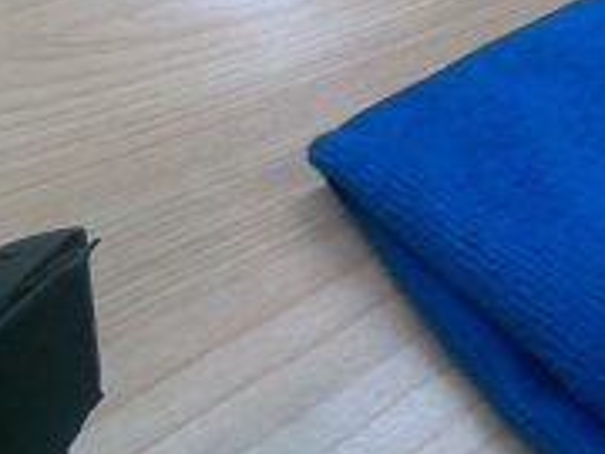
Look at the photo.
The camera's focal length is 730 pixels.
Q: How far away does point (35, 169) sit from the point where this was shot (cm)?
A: about 17.6 cm
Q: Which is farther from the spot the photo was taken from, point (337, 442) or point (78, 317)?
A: point (337, 442)
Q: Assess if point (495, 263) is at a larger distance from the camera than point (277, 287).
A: no
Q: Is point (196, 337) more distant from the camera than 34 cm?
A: no
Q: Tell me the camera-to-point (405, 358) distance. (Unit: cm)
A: about 15.2 cm
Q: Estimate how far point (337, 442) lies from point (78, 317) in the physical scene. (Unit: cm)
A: about 7.0 cm
